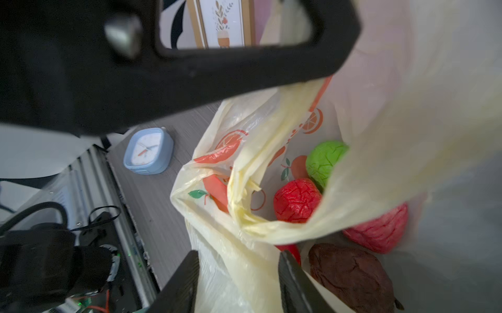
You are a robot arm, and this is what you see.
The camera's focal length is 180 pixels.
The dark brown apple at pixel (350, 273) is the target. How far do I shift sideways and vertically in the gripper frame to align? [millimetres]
Move 98 millimetres right and 75 millimetres down.

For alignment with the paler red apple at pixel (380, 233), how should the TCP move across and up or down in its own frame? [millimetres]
Move 142 millimetres right and 60 millimetres down.

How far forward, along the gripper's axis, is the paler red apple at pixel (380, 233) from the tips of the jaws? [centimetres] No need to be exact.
Around 7 centimetres to go.

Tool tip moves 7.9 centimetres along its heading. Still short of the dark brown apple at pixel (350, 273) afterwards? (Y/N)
N

